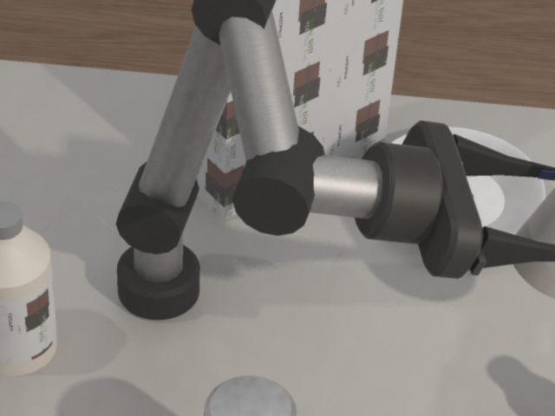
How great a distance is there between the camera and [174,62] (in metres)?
2.917

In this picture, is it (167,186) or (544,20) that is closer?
(167,186)

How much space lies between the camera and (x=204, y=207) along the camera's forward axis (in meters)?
1.391

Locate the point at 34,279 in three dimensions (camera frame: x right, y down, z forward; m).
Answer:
(-0.190, 0.056, 1.170)

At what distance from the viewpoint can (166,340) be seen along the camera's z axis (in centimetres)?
127.0

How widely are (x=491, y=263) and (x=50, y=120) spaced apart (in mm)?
552

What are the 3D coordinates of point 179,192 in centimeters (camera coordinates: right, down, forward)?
(-7.8, -1.2, 120.0)

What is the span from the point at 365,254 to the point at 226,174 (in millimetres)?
145

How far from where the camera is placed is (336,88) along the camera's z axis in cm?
137.1

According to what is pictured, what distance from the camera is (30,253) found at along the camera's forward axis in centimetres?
116.9

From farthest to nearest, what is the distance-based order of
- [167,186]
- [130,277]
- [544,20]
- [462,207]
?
[544,20], [130,277], [167,186], [462,207]

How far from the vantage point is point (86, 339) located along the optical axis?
4.155 ft

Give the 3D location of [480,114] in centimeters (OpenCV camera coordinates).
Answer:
(20.5, -9.4, 151.0)

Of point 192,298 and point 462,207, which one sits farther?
point 192,298

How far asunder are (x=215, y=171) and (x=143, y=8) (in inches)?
68.72

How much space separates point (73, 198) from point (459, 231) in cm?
46.8

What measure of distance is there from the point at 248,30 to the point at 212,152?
30.2cm

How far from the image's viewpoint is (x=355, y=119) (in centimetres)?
141.8

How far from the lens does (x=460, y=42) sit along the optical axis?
3010mm

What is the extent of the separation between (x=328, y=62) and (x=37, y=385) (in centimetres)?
38.3

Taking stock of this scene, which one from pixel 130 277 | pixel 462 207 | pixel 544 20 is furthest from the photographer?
pixel 544 20

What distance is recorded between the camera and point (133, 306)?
1.278m

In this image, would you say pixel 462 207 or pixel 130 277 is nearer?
pixel 462 207
